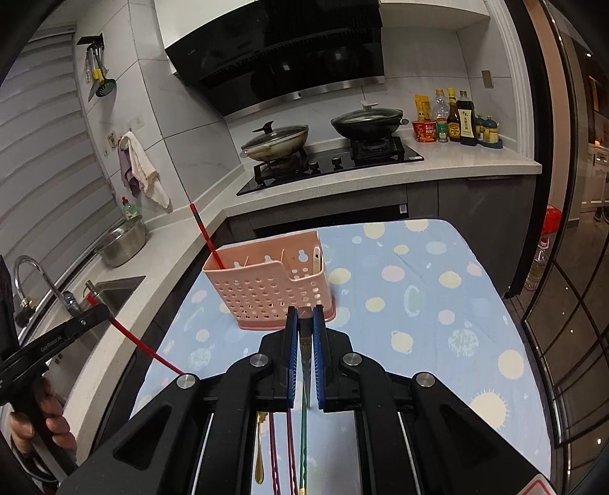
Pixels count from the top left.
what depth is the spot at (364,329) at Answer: 14.0 in.
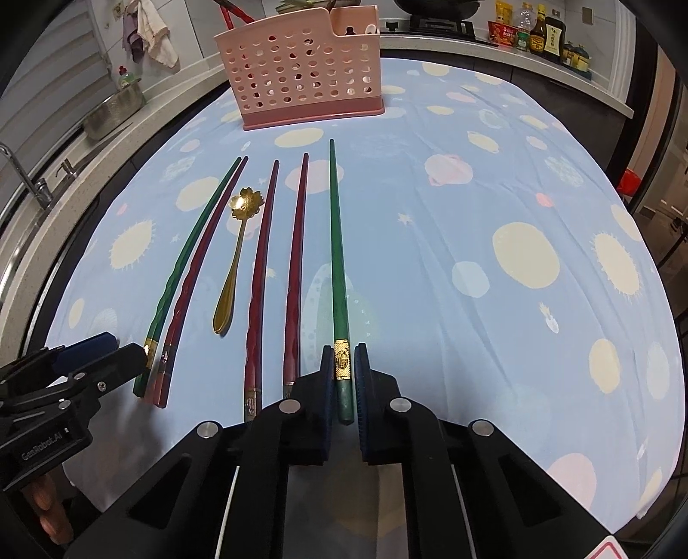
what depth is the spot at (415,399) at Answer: 4.4 in.
